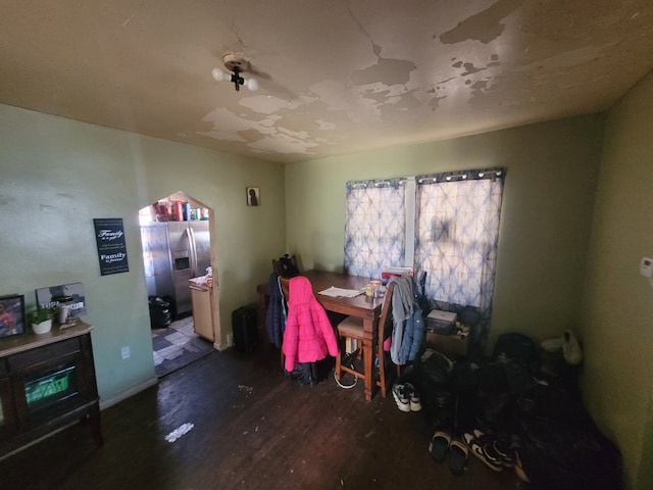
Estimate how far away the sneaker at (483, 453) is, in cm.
170.8
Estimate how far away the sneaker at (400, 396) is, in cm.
218.0
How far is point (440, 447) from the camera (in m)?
1.768
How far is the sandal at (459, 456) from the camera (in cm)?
168.7
